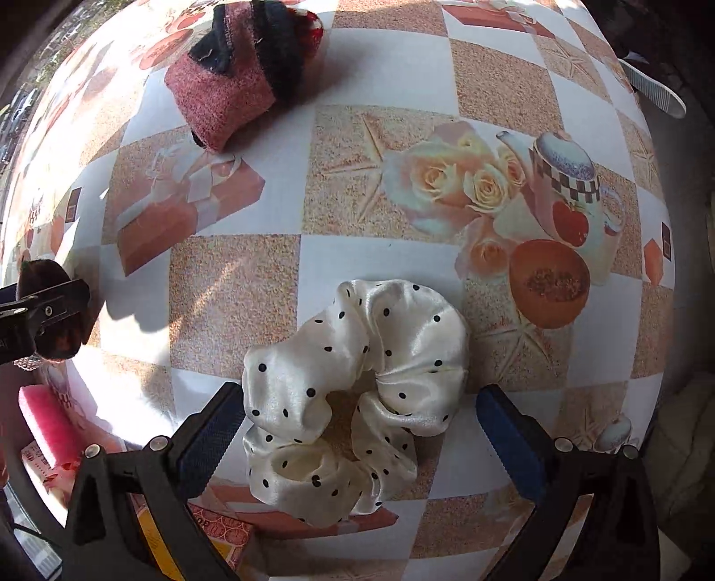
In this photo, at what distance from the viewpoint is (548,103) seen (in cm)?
9.5

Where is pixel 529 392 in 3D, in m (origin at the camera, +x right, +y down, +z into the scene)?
(0.080, 0.041, 0.108)

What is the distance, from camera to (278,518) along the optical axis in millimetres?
116

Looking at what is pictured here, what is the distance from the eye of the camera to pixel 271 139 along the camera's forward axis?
0.101 meters

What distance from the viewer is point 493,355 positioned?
0.107m

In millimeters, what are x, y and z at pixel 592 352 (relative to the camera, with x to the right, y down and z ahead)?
(123, 25, 106)

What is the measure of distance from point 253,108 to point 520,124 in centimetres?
12.3

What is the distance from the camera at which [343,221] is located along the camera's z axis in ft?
0.340

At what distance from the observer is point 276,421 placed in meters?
0.084

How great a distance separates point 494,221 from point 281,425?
114 mm

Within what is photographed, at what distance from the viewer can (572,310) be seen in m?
0.105

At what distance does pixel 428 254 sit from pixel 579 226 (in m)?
0.085

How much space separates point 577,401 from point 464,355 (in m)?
0.090

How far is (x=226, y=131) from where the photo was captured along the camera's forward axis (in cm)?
8.5

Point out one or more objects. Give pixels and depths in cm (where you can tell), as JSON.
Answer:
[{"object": "printed carton", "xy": [40, 465]}, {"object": "pink sponge", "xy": [45, 424]}, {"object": "white polka-dot scrunchie", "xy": [353, 388]}, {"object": "table", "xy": [232, 276], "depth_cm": 10.6}]
